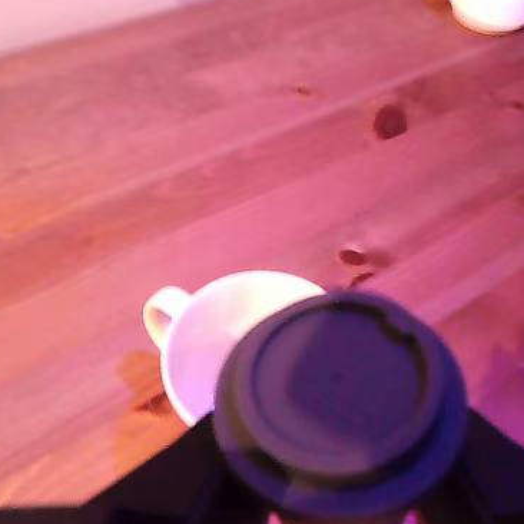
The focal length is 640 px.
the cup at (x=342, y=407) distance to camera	3 inches
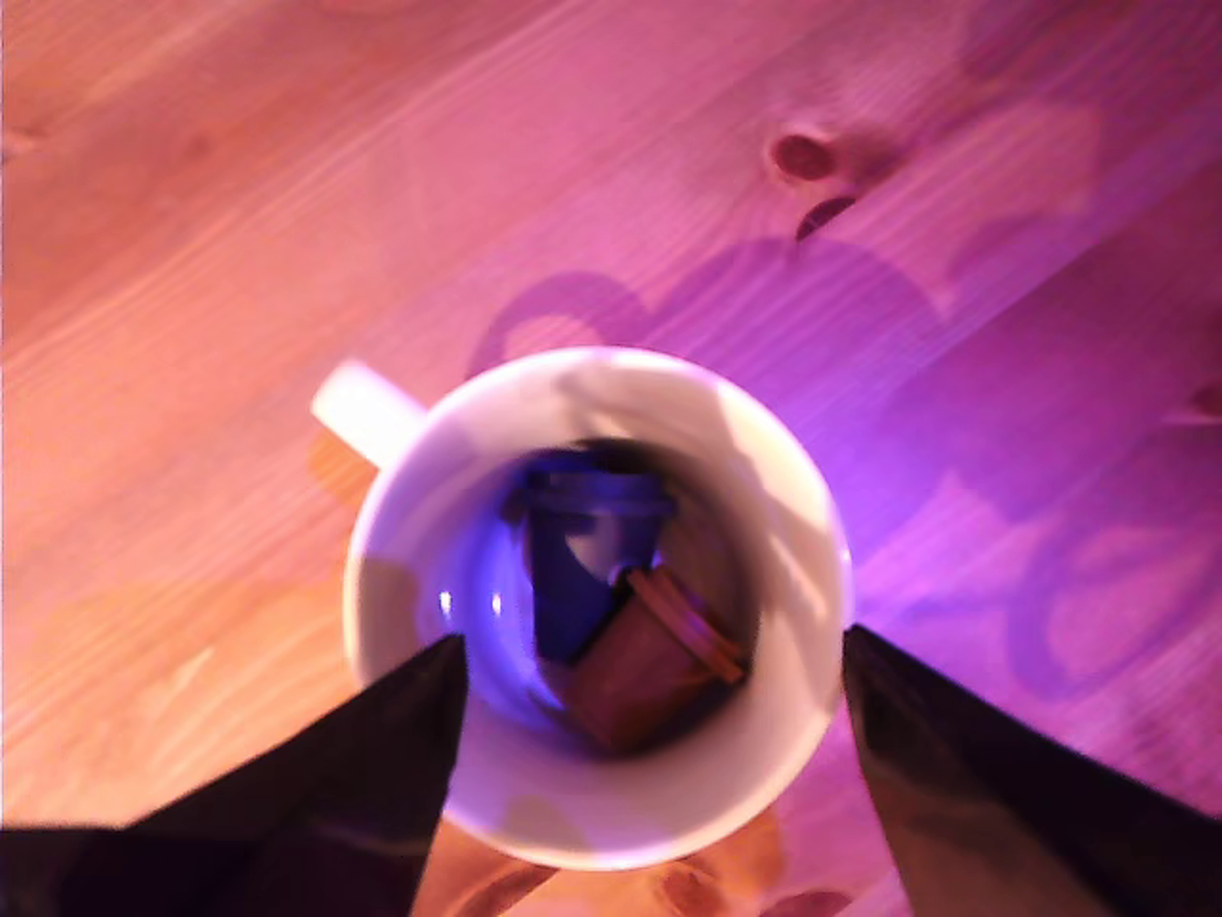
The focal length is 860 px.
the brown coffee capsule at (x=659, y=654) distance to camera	7 inches
